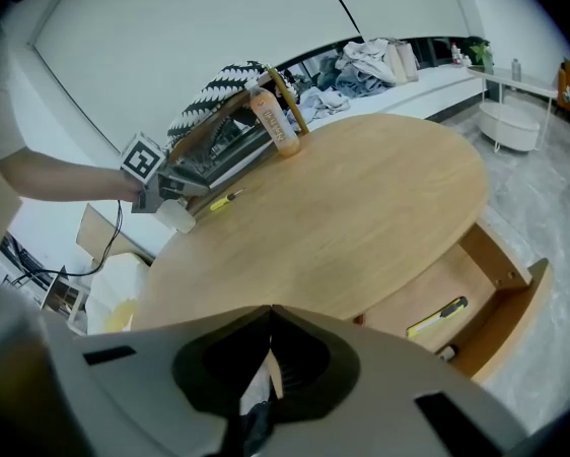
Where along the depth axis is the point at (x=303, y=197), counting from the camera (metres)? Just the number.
0.269
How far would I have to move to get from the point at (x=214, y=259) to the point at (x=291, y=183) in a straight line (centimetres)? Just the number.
22.6
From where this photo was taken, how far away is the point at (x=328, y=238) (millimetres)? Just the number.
192
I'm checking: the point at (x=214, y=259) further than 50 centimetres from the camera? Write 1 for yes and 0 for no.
0
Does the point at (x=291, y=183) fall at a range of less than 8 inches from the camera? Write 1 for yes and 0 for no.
0
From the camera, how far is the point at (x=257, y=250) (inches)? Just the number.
9.6
